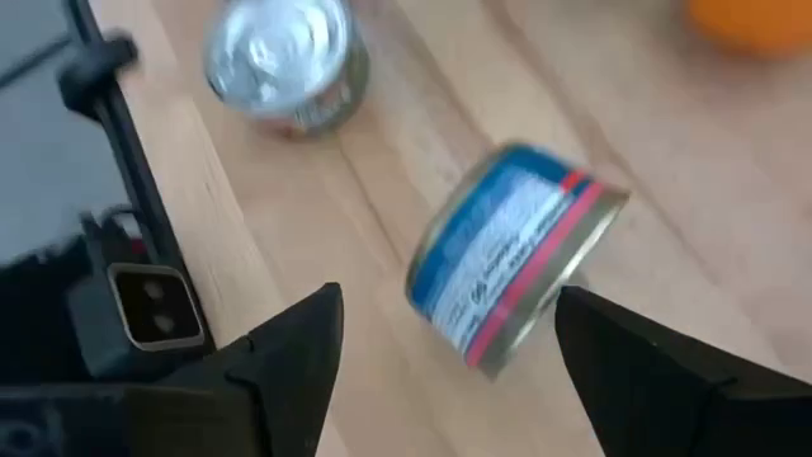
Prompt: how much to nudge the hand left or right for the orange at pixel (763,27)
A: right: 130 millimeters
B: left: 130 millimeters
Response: A

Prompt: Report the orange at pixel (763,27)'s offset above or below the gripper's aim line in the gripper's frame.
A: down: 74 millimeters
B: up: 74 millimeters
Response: B

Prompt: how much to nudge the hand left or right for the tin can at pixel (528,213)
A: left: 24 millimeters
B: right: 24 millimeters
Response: B

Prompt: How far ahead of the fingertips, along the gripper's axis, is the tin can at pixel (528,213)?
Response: 17 millimeters

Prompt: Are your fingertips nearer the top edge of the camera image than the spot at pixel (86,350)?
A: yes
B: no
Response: A

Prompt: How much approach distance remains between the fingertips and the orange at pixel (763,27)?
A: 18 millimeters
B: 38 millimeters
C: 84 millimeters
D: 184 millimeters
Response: C

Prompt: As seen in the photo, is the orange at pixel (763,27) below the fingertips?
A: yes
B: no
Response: B

